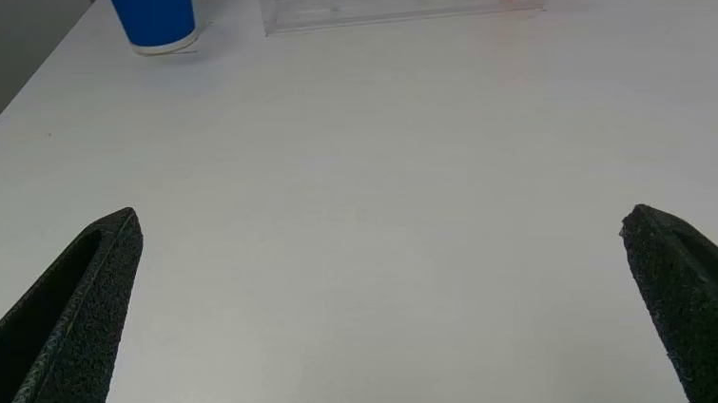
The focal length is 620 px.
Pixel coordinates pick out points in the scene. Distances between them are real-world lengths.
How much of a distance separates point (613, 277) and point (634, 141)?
11.8 centimetres

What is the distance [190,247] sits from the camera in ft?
1.057

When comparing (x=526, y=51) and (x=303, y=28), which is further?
(x=303, y=28)

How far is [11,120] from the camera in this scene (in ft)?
1.497

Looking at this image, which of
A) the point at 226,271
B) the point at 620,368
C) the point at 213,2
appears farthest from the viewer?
the point at 213,2

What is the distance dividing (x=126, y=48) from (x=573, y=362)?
0.462 metres

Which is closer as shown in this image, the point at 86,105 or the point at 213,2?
the point at 86,105

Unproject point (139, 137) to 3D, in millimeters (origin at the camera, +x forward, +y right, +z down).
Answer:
(418, -151, -44)

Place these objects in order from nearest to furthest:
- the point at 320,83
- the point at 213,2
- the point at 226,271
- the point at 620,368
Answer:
the point at 620,368, the point at 226,271, the point at 320,83, the point at 213,2

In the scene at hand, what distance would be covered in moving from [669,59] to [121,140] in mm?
385

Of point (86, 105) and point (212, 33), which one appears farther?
point (212, 33)

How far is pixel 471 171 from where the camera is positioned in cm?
35.6

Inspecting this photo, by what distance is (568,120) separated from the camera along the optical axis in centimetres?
39.0

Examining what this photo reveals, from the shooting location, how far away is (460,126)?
394 mm

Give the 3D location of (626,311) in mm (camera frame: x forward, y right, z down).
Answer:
(265, 115, 48)

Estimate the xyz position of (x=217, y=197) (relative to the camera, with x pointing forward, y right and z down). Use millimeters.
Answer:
(356, -83, -2)

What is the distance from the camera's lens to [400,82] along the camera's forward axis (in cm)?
44.8

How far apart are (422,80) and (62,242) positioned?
0.862 ft

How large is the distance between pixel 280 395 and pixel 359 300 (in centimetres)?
6.0

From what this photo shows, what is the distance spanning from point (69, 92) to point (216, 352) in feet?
1.039

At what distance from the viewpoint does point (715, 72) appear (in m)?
0.421

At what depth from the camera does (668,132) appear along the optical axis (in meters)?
0.371

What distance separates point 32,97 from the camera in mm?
486
